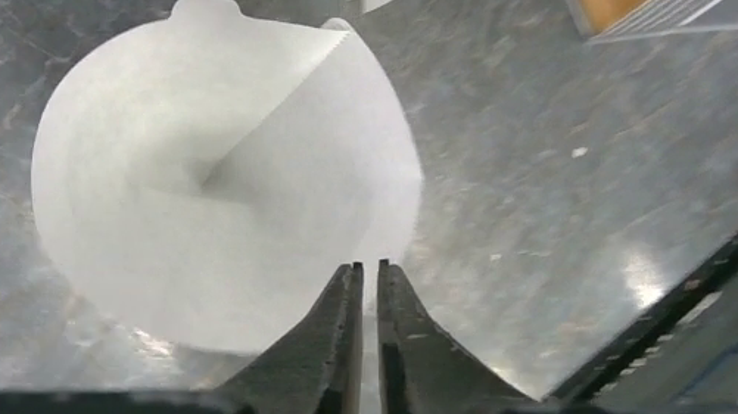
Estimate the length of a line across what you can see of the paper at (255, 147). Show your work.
True size ≈ 10.9 cm
Endpoints: (67, 274), (379, 65)
Apparent size = sqrt((379 - 67)^2 + (274 - 65)^2) = 376 px
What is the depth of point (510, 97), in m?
0.436
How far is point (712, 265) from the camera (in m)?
0.533
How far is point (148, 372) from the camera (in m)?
0.376
